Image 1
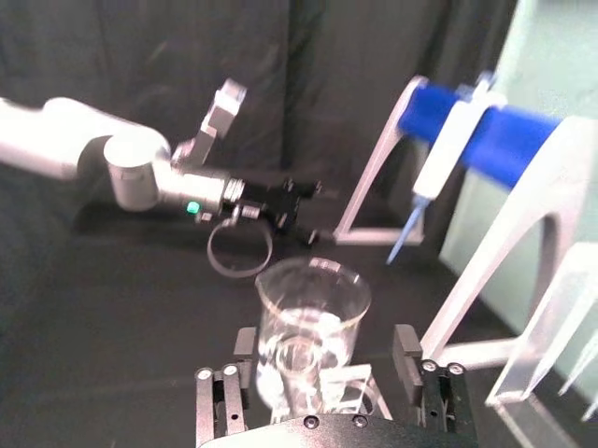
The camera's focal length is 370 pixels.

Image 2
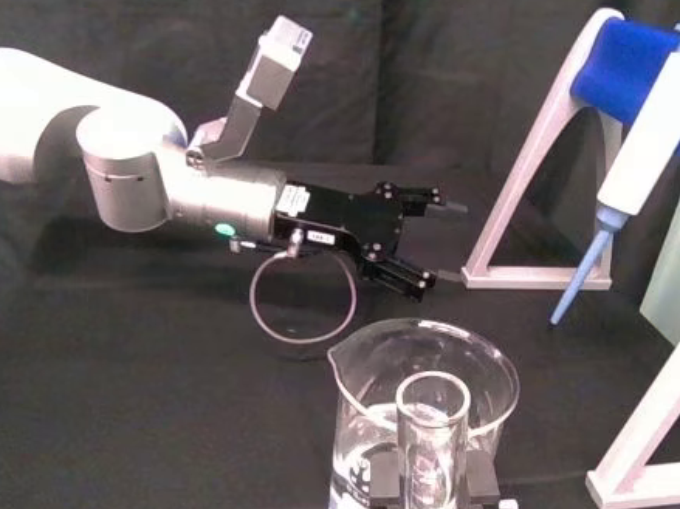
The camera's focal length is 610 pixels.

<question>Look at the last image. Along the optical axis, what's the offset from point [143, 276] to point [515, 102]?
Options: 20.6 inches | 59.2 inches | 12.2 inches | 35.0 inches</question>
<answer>12.2 inches</answer>
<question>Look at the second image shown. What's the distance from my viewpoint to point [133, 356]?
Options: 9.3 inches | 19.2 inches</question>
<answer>19.2 inches</answer>
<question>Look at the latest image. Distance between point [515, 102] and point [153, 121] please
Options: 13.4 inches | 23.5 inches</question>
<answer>23.5 inches</answer>
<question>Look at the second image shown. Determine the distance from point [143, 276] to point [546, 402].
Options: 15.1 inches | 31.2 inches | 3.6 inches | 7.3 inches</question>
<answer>15.1 inches</answer>
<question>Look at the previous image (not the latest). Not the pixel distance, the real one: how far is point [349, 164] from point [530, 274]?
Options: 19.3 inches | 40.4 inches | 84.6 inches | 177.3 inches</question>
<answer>19.3 inches</answer>
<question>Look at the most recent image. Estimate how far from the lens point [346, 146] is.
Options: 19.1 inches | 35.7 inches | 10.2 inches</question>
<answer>35.7 inches</answer>
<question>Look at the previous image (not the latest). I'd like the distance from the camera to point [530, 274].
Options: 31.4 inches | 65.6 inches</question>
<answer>31.4 inches</answer>
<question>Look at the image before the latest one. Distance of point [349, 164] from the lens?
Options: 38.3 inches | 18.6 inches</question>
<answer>38.3 inches</answer>
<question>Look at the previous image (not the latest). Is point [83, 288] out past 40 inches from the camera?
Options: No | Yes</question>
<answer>No</answer>
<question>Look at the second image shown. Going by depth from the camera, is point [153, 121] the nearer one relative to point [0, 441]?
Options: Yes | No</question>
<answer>No</answer>
